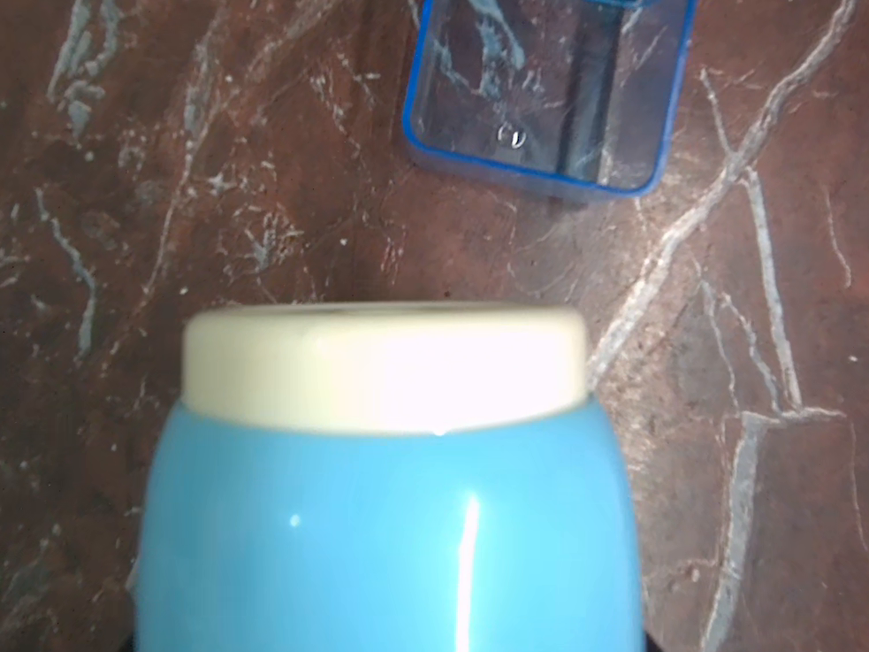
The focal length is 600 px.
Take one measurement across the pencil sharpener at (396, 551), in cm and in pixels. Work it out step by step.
True size ≈ 5.1 cm
Opposite edges: (140, 551), (637, 551)
Size in the image = 637 − 140 = 497 px
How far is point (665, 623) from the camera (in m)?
0.133
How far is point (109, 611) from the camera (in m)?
0.132
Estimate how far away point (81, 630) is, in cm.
13.2
